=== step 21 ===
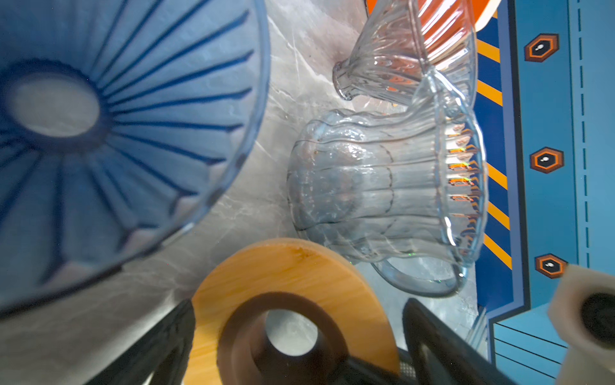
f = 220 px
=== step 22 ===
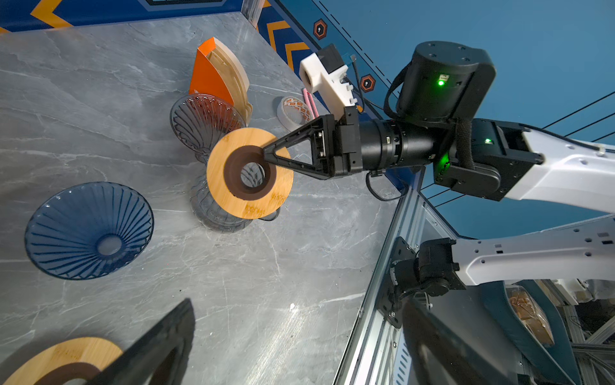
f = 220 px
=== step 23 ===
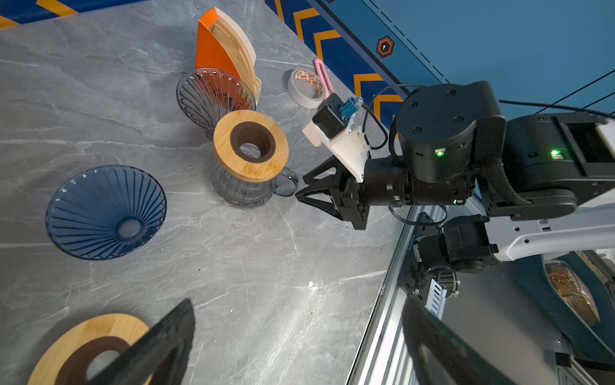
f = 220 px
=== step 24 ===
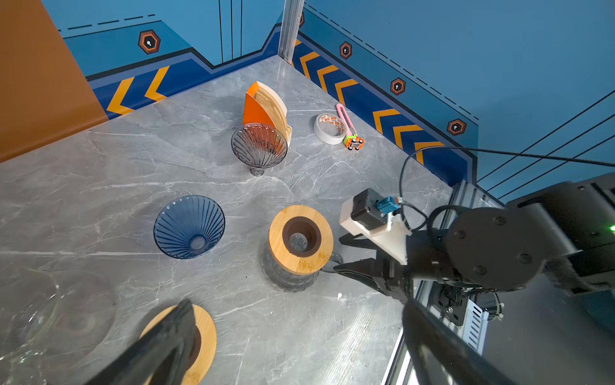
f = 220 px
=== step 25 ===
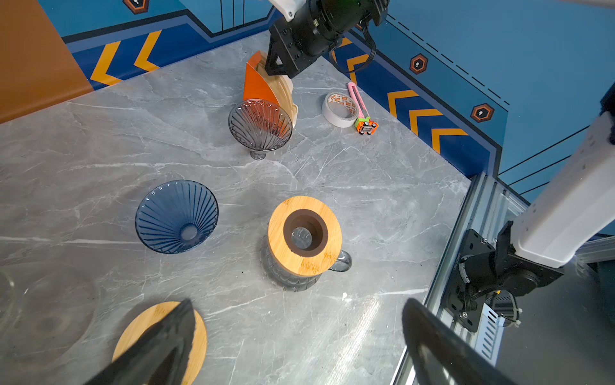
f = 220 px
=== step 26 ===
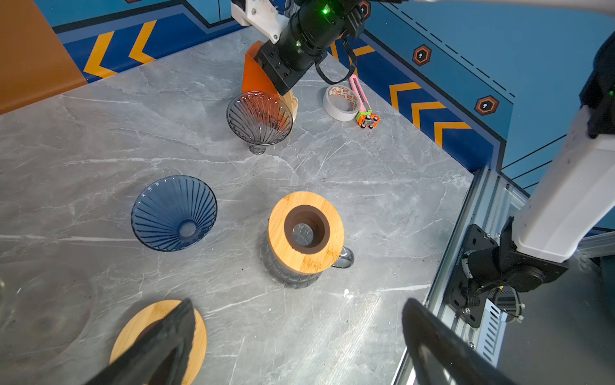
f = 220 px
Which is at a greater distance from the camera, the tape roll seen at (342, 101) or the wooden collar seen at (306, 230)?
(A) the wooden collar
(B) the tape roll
B
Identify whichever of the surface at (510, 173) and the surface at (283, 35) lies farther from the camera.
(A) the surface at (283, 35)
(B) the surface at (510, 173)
B
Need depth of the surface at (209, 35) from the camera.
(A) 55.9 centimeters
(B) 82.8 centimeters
A
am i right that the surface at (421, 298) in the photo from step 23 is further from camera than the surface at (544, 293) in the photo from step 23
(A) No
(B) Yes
A
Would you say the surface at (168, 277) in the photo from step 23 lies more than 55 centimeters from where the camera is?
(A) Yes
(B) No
B
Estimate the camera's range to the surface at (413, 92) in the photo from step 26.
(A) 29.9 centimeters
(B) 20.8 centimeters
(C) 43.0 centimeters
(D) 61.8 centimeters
D
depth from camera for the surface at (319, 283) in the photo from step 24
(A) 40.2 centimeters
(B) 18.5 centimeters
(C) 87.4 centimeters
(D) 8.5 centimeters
A
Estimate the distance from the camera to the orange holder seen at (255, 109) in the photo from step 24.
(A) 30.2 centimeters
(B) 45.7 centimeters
B
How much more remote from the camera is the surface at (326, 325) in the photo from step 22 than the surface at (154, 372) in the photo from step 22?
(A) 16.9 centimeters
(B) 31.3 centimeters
B
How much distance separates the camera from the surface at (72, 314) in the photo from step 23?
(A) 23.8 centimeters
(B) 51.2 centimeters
A
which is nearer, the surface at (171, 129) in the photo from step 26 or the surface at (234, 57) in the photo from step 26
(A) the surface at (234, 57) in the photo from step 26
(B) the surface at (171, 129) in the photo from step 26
B
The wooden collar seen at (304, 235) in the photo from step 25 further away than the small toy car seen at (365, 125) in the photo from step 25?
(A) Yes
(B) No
B
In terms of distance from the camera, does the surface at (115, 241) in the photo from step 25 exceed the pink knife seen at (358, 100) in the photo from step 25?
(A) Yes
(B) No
B
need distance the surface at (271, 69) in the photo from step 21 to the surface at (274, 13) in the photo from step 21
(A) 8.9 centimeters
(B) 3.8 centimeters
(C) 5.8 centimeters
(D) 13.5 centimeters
B
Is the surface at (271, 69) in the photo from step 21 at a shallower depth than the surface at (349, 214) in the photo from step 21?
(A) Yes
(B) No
B
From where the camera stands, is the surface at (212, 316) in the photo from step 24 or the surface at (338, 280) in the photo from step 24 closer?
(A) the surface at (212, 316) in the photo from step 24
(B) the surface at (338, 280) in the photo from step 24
A
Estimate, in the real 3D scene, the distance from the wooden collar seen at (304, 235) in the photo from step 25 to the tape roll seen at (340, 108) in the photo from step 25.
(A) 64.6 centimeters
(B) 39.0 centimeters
B
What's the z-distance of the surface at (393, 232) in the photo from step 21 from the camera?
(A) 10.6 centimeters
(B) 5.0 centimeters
A
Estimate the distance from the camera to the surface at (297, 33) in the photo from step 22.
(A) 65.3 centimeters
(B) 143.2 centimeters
A
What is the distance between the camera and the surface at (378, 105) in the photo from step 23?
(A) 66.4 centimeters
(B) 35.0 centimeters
A
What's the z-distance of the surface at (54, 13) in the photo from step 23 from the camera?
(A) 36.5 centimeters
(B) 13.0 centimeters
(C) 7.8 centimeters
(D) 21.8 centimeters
A
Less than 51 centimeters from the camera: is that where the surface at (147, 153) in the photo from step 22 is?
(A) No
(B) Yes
B
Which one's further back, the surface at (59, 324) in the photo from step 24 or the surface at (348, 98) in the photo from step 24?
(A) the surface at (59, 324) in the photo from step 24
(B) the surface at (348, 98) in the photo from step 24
B
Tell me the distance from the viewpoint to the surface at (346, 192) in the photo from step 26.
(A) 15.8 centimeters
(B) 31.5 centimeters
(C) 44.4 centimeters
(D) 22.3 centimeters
C
